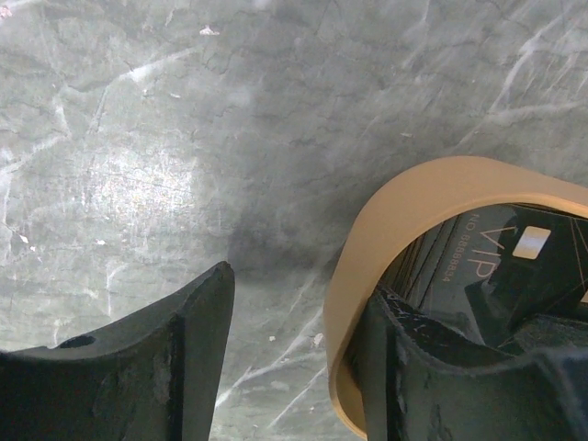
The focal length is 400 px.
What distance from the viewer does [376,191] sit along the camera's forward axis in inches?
5.62

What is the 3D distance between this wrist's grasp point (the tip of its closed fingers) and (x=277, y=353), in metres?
0.049

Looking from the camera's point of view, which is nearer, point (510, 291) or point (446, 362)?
point (446, 362)

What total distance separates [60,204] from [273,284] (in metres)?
0.082

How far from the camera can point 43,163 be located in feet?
0.440

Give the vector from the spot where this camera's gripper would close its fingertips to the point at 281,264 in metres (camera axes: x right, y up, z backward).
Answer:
(-0.004, 0.001, -0.006)

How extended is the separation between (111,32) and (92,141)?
3.5 centimetres

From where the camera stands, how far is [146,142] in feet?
0.433

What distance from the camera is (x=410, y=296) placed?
131mm

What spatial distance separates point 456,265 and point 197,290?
0.080 m

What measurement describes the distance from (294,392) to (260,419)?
0.081 feet

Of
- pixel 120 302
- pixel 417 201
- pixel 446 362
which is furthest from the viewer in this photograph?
pixel 120 302

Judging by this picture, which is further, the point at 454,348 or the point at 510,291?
the point at 510,291

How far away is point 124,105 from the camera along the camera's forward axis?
126mm

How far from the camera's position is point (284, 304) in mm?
163

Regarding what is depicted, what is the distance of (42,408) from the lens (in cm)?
4.9

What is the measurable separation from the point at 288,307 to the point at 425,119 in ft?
0.295

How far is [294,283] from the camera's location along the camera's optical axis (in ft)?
0.522

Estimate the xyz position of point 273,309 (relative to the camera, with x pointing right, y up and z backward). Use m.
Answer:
(-0.008, -0.037, -0.165)

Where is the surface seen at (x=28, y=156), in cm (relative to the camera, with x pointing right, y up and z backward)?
(-8.7, 2.1, -13.3)

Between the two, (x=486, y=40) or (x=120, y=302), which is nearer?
(x=486, y=40)

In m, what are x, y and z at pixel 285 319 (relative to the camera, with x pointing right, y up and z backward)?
(-0.004, -0.042, -0.167)

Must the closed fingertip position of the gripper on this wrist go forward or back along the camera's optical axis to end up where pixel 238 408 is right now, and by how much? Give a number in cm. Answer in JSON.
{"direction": "forward", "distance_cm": 4.1}

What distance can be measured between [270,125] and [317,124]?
1.5cm

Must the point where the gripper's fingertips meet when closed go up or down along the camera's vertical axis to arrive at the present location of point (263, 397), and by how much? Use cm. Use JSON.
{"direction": "down", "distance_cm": 6.6}

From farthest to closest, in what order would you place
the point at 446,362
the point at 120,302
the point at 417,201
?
1. the point at 120,302
2. the point at 417,201
3. the point at 446,362

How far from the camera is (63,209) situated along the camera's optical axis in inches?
5.58
